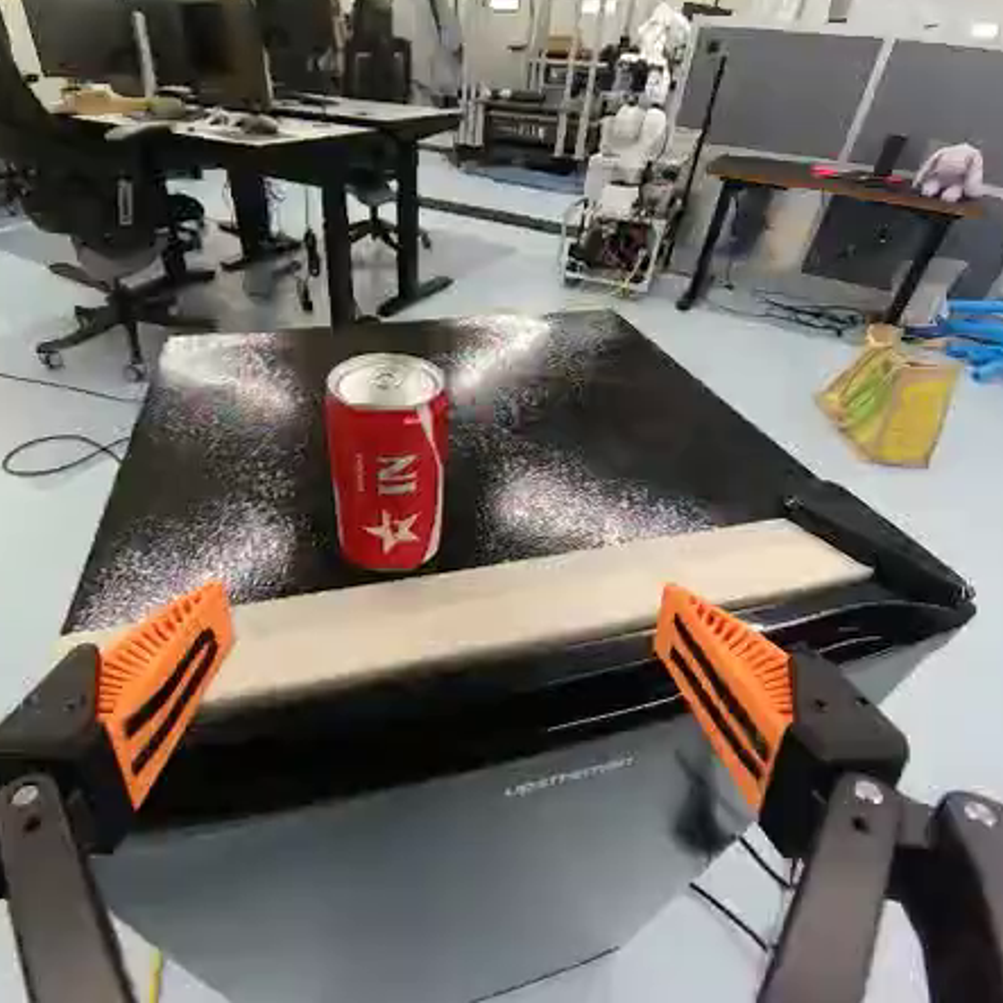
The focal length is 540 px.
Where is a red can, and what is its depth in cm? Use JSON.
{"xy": [388, 472], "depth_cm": 26.0}
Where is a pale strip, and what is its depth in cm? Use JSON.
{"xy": [512, 612], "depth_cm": 27.7}
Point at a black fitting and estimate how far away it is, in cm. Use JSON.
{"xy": [875, 544], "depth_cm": 30.7}
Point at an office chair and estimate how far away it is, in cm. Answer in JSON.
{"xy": [84, 155], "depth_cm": 153.6}
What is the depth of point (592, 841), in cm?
36.5
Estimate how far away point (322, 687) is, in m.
0.245
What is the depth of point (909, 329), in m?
2.600
